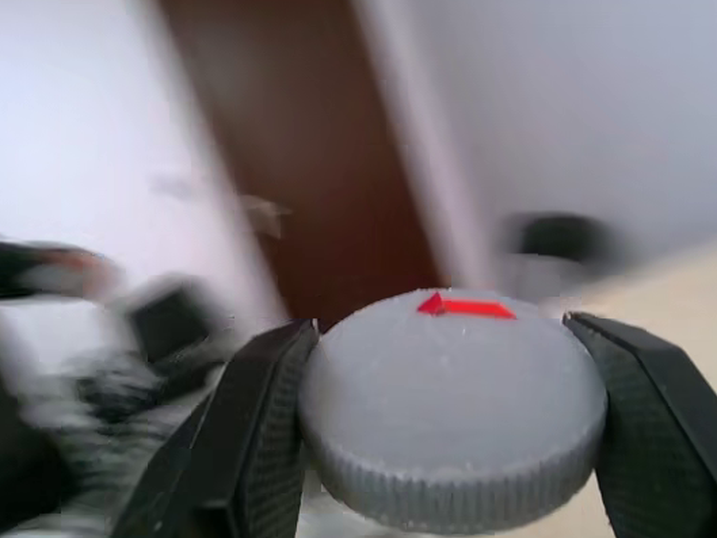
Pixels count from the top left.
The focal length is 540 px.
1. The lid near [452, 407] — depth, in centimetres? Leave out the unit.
8.1
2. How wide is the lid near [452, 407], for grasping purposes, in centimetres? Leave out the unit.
4.6
